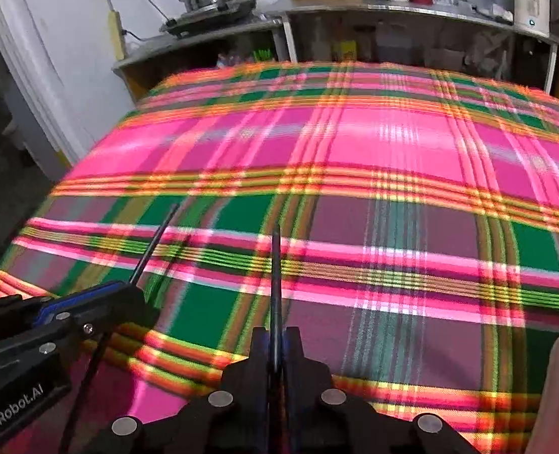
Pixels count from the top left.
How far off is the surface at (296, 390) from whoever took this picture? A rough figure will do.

approximately 0.08 metres

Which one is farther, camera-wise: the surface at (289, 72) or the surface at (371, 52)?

the surface at (371, 52)

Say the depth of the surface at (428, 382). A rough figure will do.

approximately 0.12 metres

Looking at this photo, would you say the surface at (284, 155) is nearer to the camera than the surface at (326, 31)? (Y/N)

Y

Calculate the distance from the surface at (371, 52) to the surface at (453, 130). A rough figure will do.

approximately 1.20 metres

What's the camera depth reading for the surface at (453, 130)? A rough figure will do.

approximately 0.24 metres

